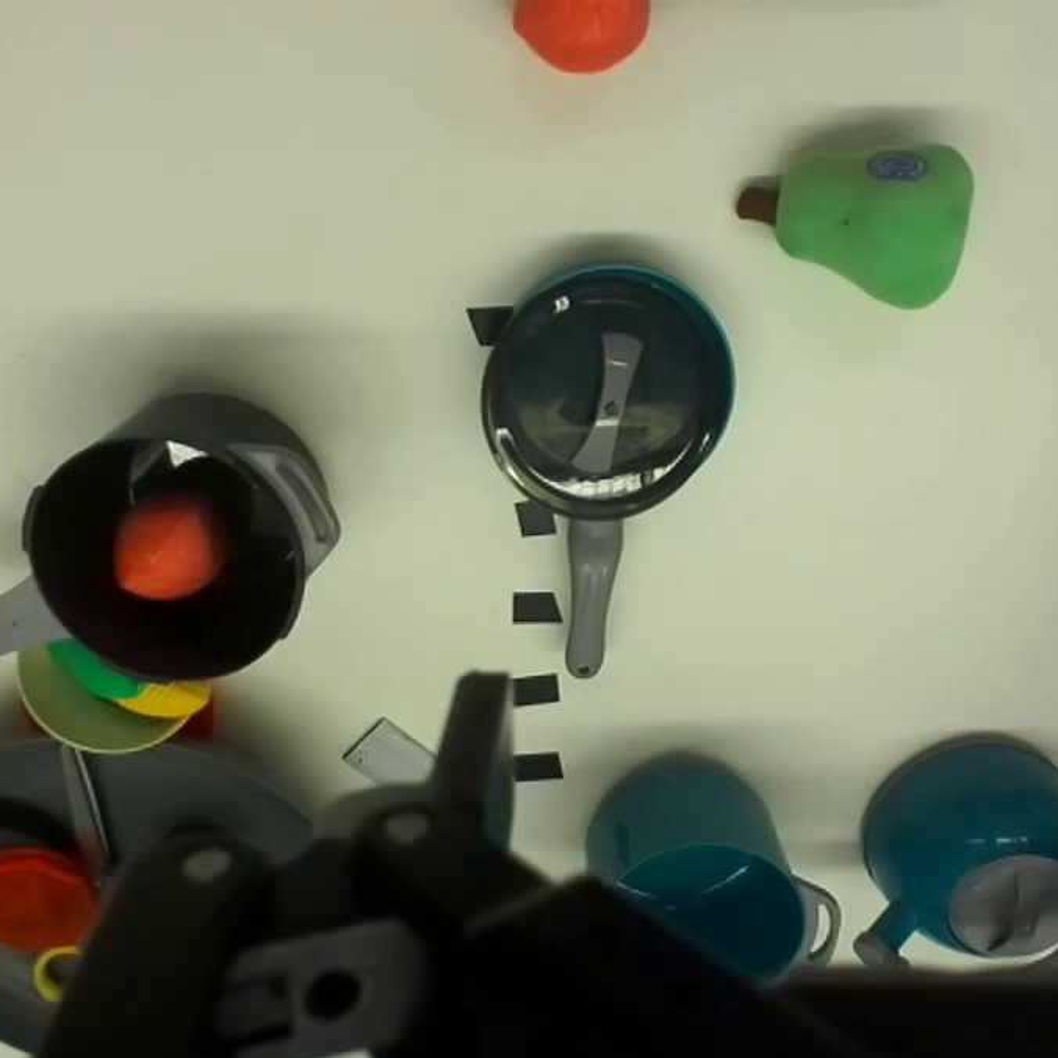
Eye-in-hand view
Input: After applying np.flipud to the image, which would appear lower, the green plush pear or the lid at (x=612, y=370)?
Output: the green plush pear
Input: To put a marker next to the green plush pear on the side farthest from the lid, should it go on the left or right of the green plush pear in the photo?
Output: right
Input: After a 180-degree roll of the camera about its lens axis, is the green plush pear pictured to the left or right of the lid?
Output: left
